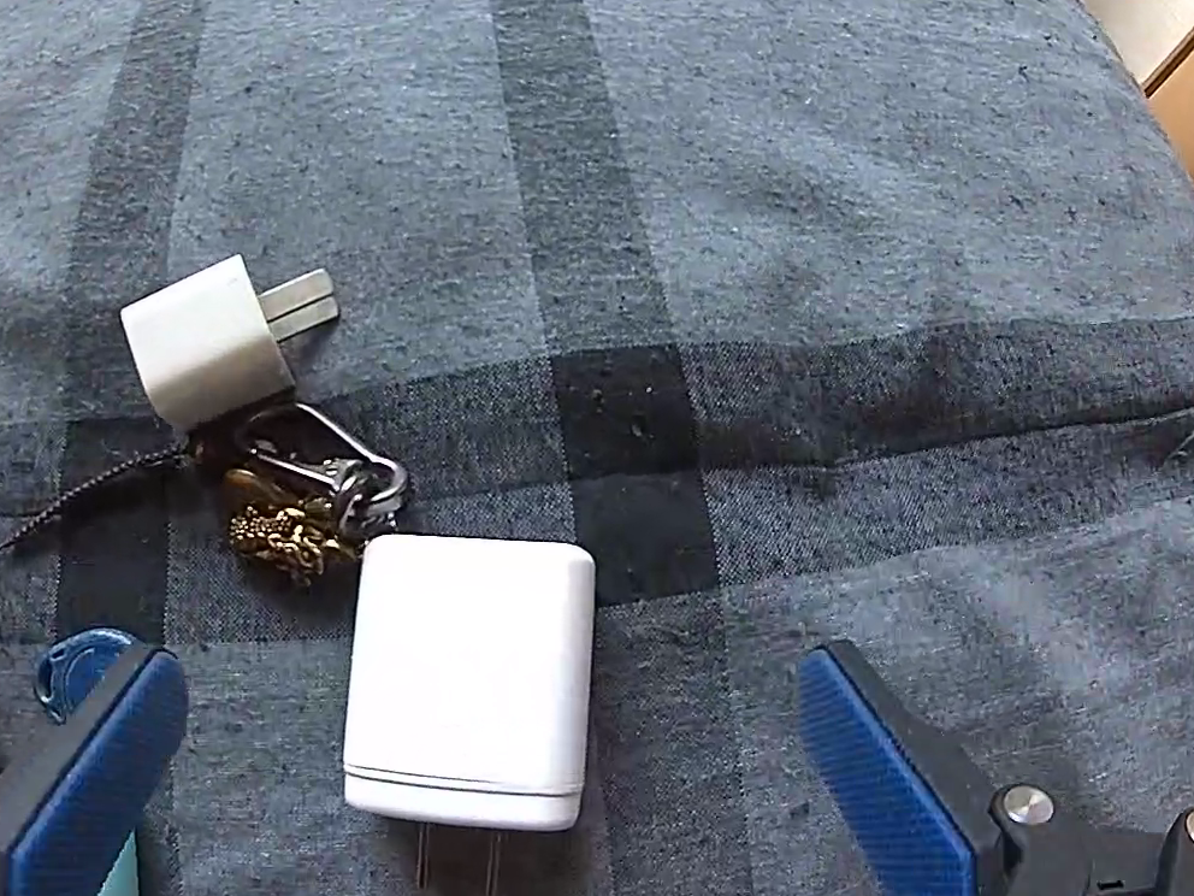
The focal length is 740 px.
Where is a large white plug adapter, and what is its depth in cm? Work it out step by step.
Location: (465, 699)
Edge pixels: (349, 675), (589, 689)
Size in the image = sqrt((589 - 349)**2 + (689 - 675)**2) = 240 px
Real size ~ 4.1 cm
Depth = focal length * real size / size in the image = 740 * 4.1 / 240 = 12.6 cm
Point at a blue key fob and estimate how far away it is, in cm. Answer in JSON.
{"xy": [76, 664], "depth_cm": 13.3}
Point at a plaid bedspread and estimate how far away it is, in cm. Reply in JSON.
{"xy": [631, 140], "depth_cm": 17.5}
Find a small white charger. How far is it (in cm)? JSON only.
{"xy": [207, 341], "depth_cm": 13.9}
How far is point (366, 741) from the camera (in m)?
0.117
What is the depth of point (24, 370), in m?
0.157
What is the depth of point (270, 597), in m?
0.144
